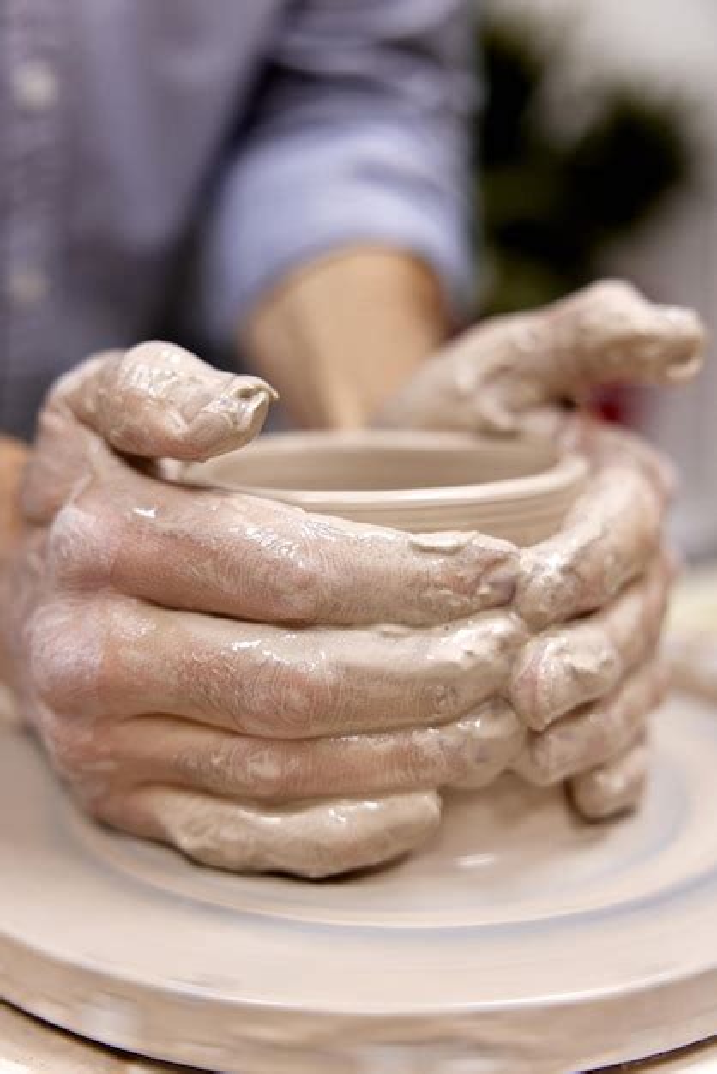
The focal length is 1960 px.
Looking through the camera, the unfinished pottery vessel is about 19.4 inches away.
